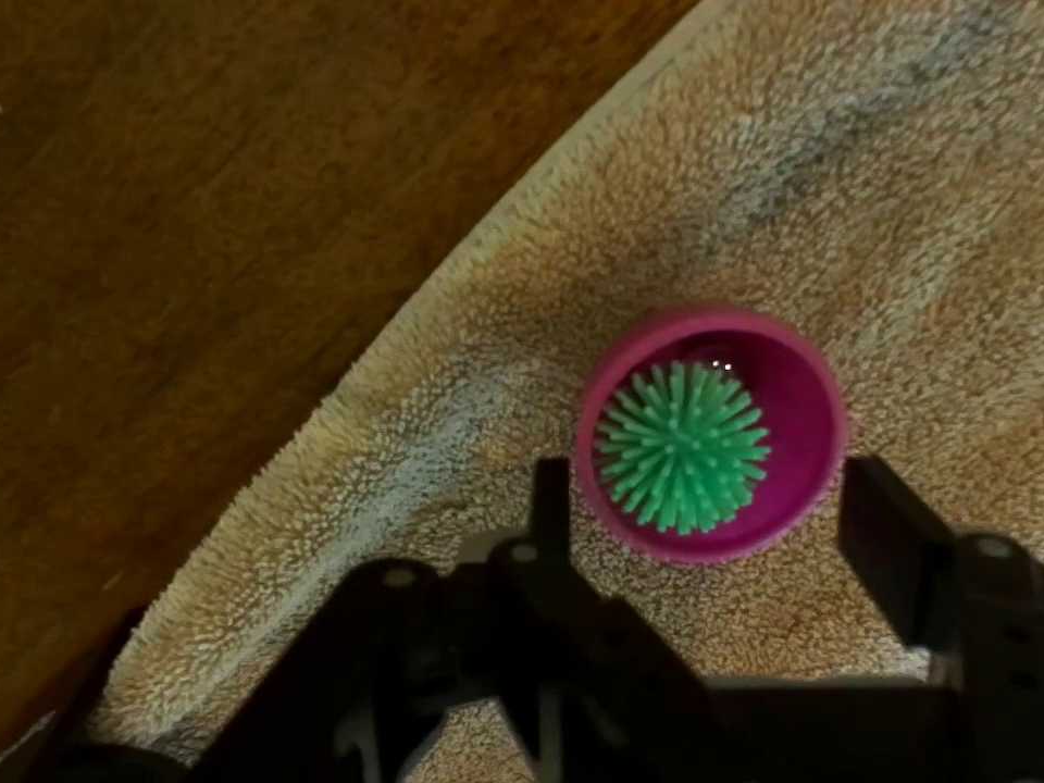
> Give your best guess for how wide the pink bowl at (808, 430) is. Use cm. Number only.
5.9
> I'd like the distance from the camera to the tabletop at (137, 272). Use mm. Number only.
185
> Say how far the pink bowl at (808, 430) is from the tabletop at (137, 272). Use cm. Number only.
15.7
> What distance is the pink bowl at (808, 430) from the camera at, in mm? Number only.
176
